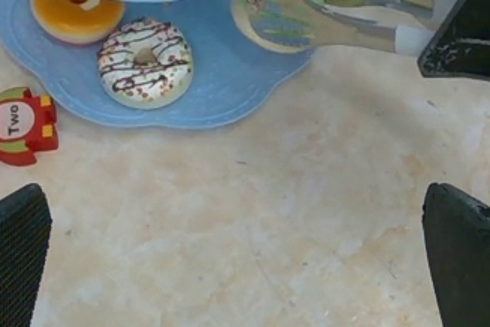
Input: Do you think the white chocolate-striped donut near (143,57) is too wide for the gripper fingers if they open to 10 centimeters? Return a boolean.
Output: False
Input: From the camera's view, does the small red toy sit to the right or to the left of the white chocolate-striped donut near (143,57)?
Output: left
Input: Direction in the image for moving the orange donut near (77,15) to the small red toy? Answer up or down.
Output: down
